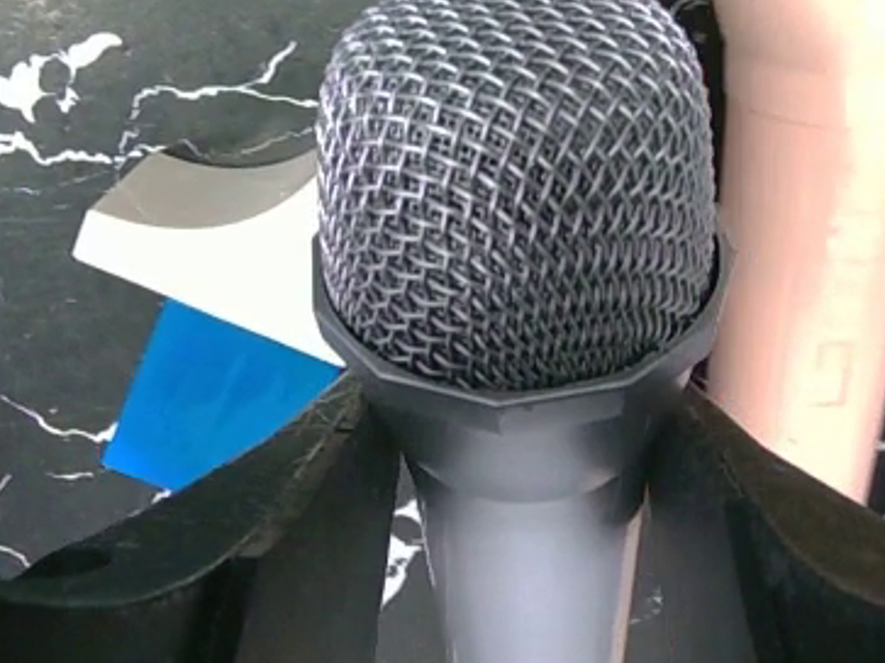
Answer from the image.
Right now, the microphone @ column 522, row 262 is 4.8 centimetres from the gripper tips.
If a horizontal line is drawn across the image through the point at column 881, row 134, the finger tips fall below it.
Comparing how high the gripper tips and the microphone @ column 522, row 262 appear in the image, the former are lower.
